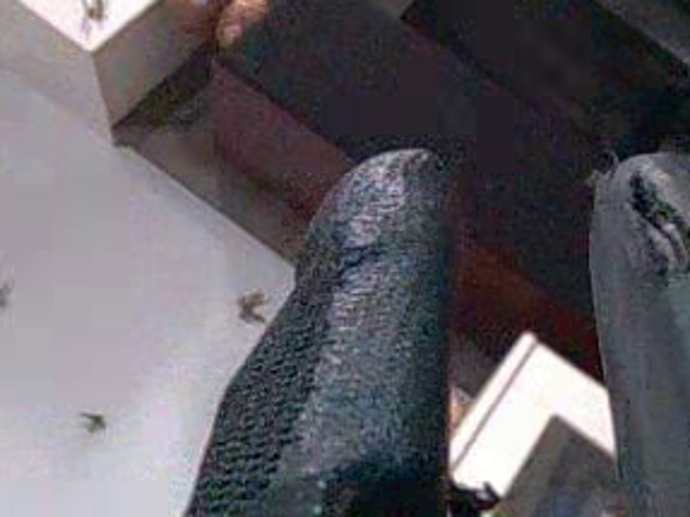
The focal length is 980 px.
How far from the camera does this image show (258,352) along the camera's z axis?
74mm

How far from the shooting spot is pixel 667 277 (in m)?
0.074

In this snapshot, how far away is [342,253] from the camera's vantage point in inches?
2.94

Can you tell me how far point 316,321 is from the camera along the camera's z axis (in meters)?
0.072

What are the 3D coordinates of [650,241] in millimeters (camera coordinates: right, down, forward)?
(25, -1, 80)

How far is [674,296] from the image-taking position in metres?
0.072

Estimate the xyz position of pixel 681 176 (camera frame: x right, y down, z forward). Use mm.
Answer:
(31, -7, 87)

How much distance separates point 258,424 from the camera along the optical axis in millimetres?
66

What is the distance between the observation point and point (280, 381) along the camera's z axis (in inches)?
2.68

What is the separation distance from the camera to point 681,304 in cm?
7.1

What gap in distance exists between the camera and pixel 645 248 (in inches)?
3.12
